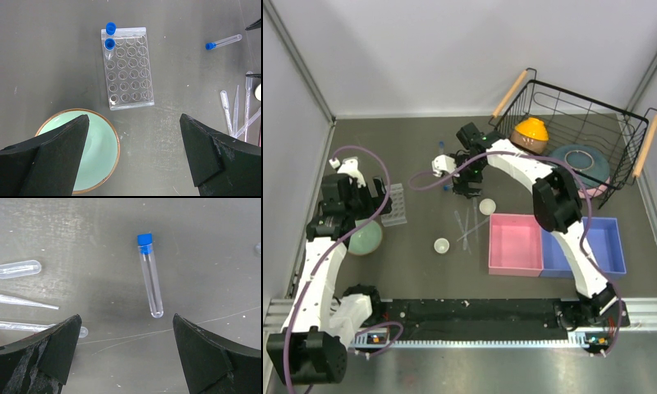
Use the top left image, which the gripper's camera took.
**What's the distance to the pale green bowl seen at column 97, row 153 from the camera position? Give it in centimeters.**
27.0 cm.

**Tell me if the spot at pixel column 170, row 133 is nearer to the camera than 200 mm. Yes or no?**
No.

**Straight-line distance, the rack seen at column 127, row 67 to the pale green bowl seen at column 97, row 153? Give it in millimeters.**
160 mm.

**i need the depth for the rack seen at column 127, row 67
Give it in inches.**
11.7 in.

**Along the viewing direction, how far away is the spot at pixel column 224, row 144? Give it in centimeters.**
7.8 cm.

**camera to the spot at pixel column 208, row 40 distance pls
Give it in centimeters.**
33.0 cm.

